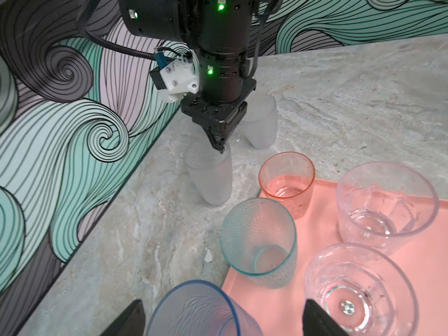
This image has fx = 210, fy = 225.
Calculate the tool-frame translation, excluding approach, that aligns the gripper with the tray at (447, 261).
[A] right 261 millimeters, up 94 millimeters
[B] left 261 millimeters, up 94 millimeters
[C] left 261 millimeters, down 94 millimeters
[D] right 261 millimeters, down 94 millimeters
[D] right 261 millimeters, down 94 millimeters
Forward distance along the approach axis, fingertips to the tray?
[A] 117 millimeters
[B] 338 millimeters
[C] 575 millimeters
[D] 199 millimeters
[A] 117 millimeters
